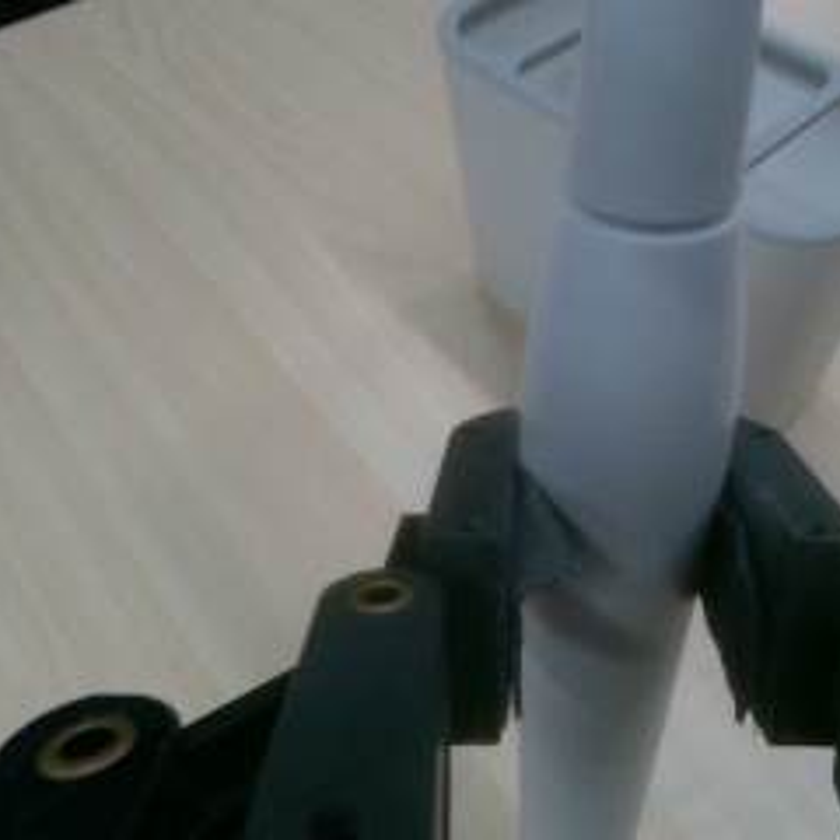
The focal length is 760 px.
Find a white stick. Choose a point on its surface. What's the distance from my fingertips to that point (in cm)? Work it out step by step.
Where the fingertips would meet: pixel (597, 478), depth ≈ 11.2 cm
White stick: pixel (638, 320), depth ≈ 7.7 cm
Forward = object depth − fingertip depth = 7.7 − 11.2 = -3.5 cm
Right of the fingertips ≈ 0.1 cm
Down from the fingertips ≈ -1.9 cm
Total distance = √(forward² + right² + down²) = √((-3.5)² + 0.1² + (-1.9)²) = 4.0 cm
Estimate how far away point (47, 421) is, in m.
0.293
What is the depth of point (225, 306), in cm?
32.3
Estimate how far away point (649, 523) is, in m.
0.089
